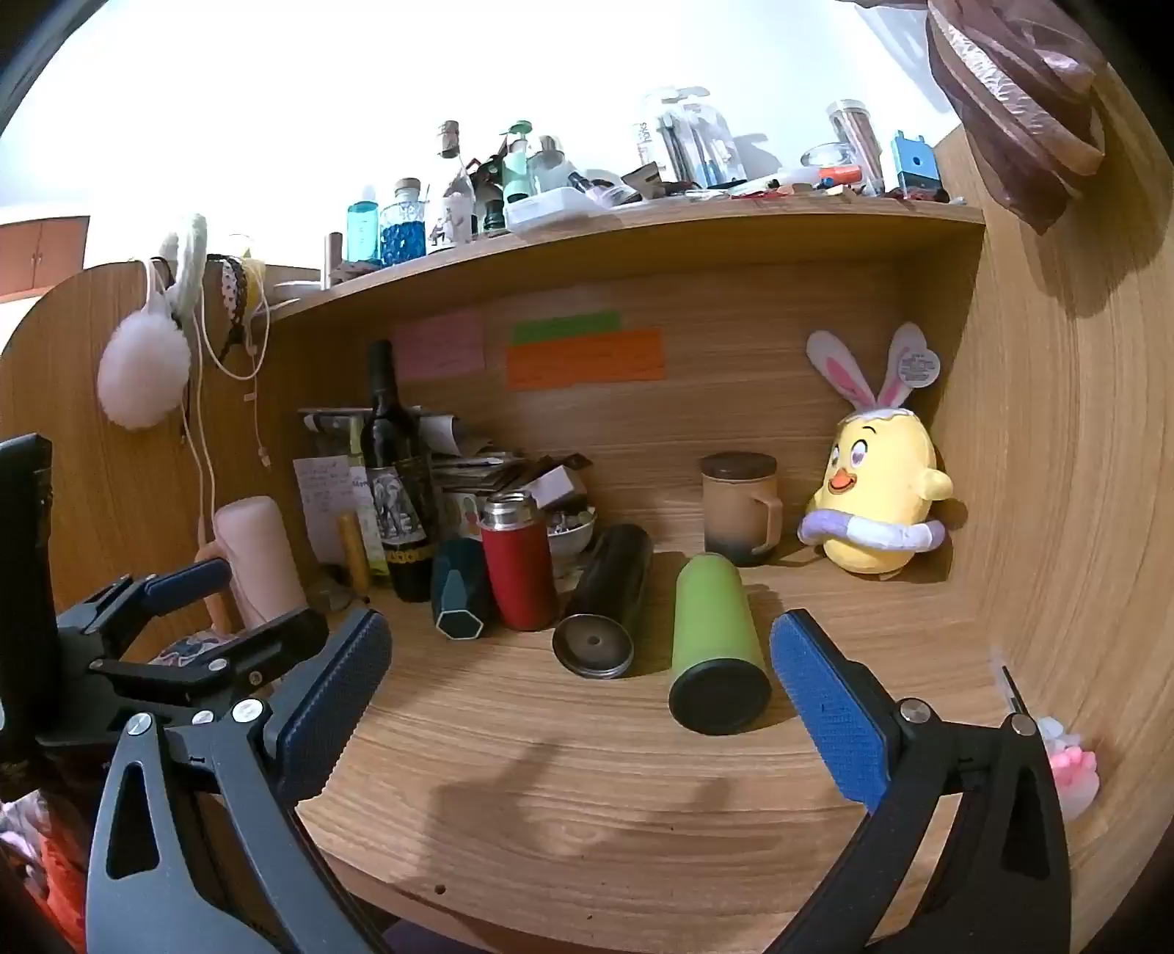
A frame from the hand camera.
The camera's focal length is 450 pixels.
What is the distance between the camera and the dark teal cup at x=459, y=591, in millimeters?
404 mm

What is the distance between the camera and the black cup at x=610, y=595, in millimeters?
360 mm

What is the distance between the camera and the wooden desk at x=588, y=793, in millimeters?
228 mm

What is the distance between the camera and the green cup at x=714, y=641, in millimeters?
270 mm

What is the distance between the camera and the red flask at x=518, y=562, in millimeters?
398 mm

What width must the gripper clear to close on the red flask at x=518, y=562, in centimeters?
6.0 cm

